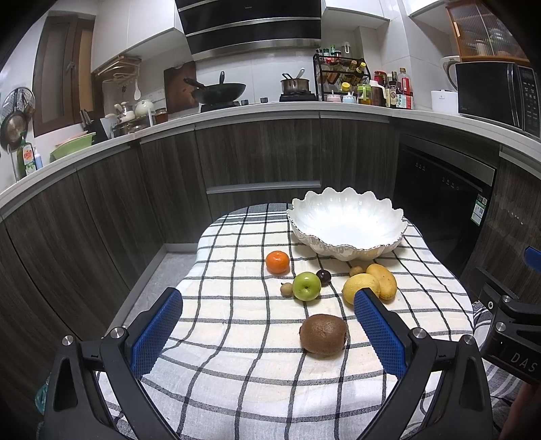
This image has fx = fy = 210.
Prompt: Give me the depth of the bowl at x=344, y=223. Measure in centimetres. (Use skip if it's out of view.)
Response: 53.4 cm

